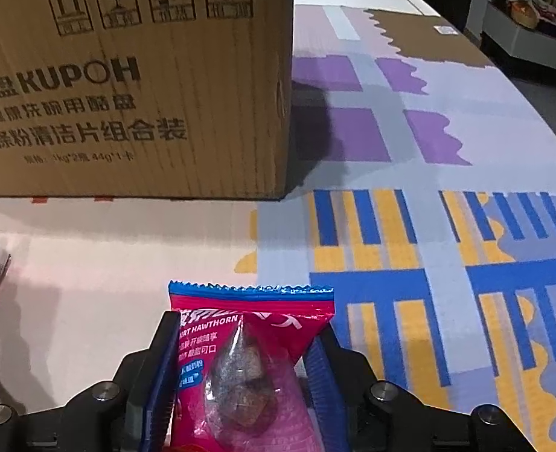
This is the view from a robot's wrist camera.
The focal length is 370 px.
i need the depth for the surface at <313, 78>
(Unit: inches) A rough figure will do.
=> 12 inches
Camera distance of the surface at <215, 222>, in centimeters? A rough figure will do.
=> 20 centimeters
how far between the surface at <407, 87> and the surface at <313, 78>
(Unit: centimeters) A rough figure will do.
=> 8 centimeters
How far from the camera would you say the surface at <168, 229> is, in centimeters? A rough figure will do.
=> 20 centimeters
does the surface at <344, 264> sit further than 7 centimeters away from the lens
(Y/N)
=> Y
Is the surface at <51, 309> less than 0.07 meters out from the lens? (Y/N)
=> N
